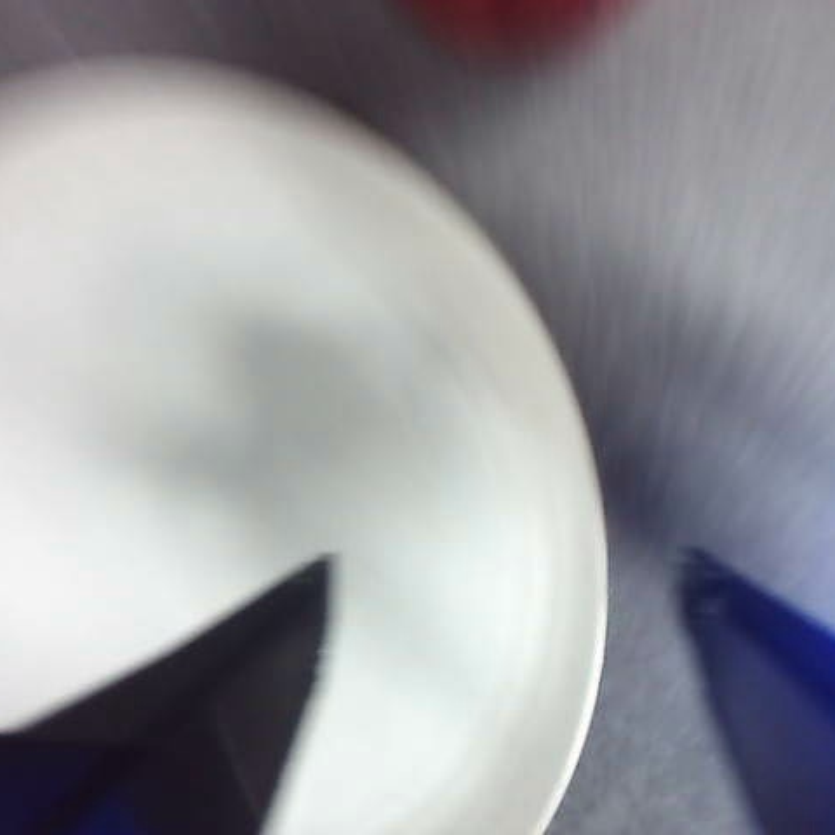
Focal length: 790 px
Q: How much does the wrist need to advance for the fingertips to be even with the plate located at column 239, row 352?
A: 7.4 centimeters
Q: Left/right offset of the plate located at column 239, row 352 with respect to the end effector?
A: left: 6.7 centimeters
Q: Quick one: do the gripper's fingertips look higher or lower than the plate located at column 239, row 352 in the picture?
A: lower
